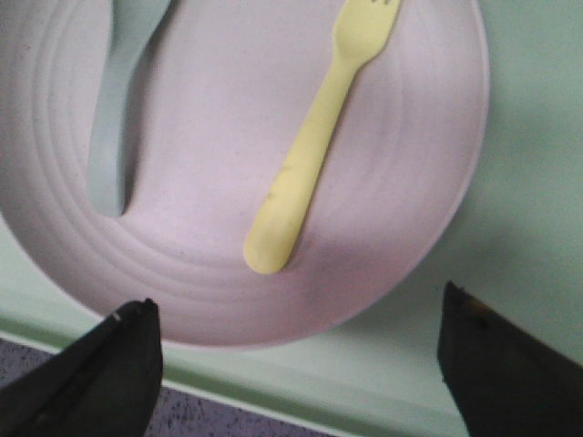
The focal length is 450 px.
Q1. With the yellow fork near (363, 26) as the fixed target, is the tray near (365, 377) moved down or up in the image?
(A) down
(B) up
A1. B

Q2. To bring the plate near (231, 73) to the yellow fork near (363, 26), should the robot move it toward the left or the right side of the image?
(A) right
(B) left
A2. A

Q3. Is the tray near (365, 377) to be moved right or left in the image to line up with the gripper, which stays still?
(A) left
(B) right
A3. A

